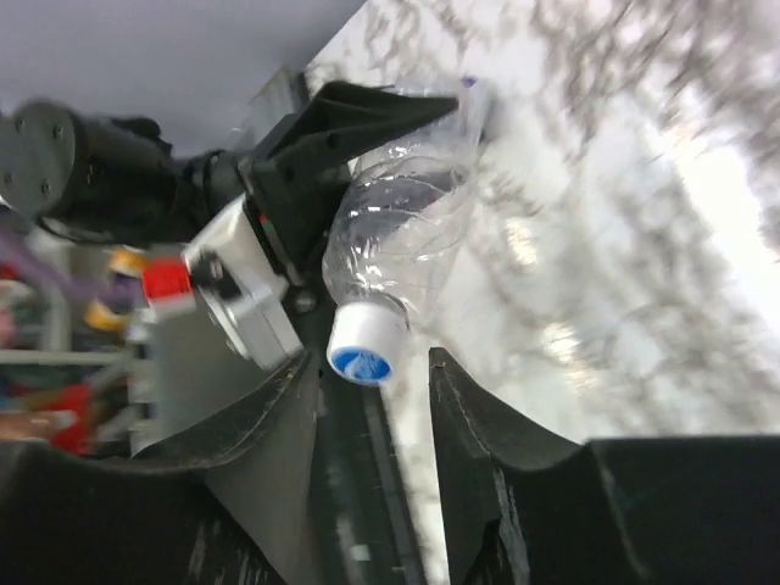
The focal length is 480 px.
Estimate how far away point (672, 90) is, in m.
0.371
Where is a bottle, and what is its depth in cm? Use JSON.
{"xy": [399, 226], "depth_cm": 21.8}
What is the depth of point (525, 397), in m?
0.419
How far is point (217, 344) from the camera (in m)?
0.758
